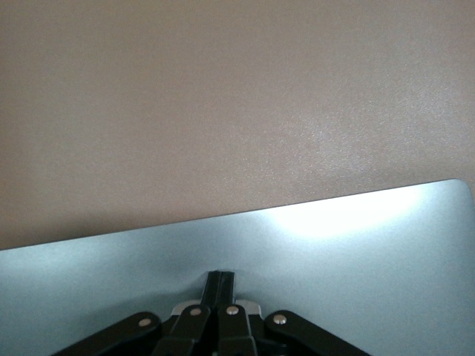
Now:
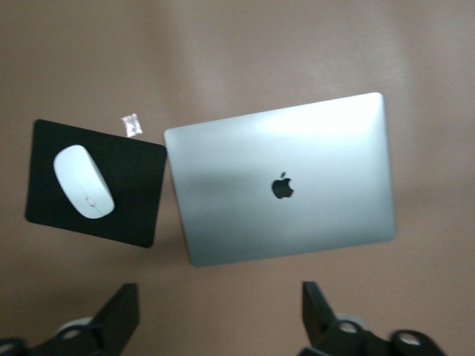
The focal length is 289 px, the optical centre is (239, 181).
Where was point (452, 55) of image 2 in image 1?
out of view
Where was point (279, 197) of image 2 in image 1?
out of view
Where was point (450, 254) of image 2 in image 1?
out of view
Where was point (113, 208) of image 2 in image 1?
out of view
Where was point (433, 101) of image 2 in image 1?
out of view
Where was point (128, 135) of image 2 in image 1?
out of view
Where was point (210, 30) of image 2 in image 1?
[91, 38]
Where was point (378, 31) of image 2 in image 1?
[444, 60]
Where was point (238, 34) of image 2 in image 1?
[154, 49]
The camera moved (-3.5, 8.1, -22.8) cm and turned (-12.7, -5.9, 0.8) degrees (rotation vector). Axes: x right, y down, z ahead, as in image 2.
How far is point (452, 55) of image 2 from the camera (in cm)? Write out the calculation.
Same point in image 1: out of view, so can't triangulate
Depth by eye: about 37.6 cm
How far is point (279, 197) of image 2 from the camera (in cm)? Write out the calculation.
Same point in image 1: out of view, so can't triangulate
Depth by eye: about 41.3 cm
